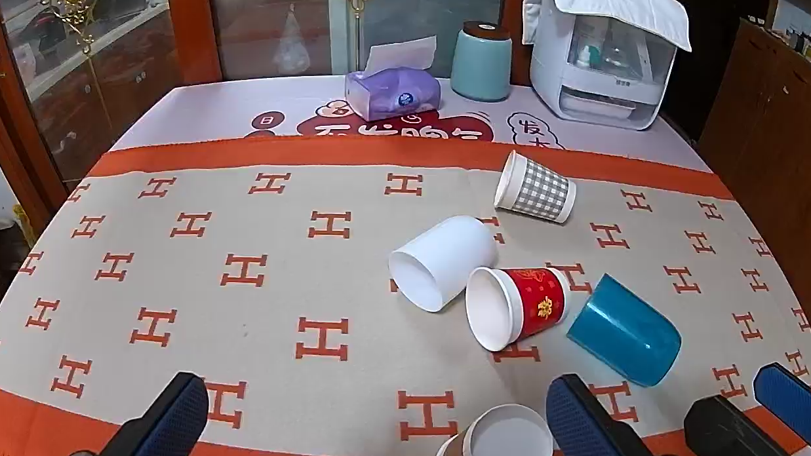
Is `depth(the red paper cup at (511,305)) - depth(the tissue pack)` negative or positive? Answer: negative
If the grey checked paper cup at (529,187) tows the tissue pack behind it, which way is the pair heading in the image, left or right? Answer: right
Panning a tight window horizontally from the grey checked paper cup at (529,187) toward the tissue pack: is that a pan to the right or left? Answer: left
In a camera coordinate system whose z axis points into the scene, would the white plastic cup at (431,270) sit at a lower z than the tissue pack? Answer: yes
